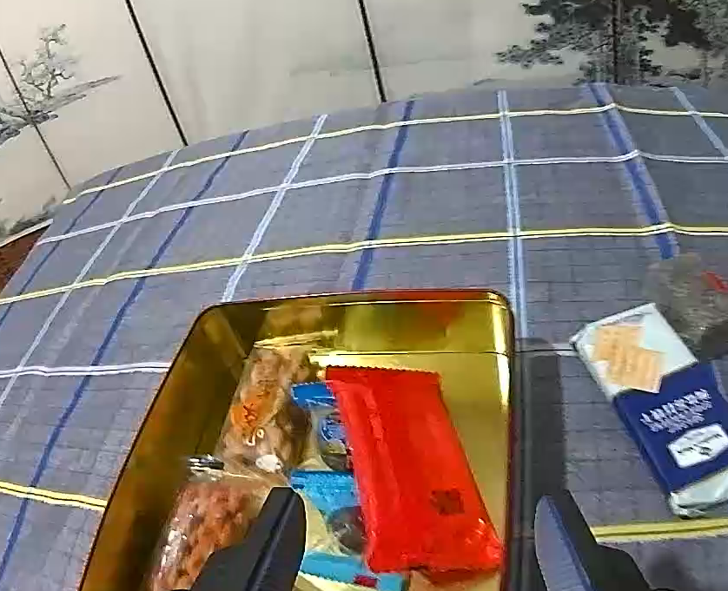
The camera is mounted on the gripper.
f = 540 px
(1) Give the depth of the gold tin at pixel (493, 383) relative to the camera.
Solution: 11.5 in
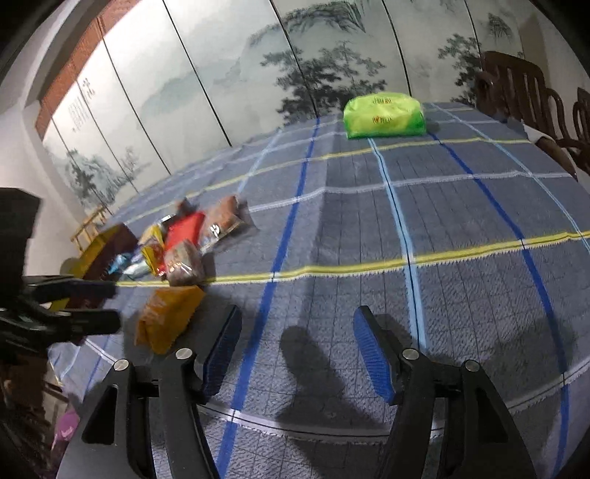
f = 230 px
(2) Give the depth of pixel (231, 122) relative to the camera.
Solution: 43.7 in
